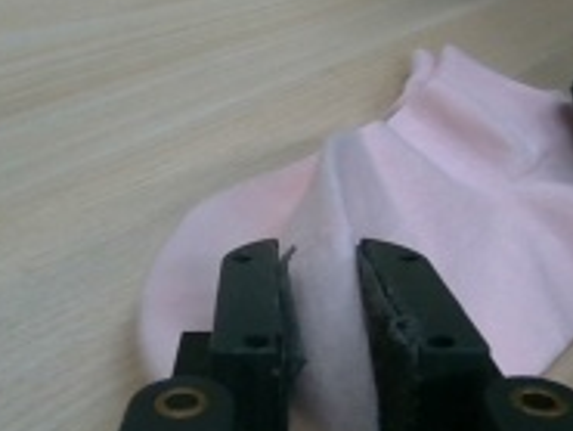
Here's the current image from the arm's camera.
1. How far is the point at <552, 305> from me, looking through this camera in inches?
7.5 inches
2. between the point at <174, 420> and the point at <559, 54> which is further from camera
the point at <559, 54>
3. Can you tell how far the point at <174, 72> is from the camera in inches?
7.5 inches
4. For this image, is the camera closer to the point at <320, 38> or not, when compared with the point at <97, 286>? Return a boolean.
false
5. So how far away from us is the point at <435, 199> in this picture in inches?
7.6 inches
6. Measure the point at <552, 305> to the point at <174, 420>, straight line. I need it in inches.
5.9 inches
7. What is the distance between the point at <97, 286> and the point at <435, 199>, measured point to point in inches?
3.8 inches
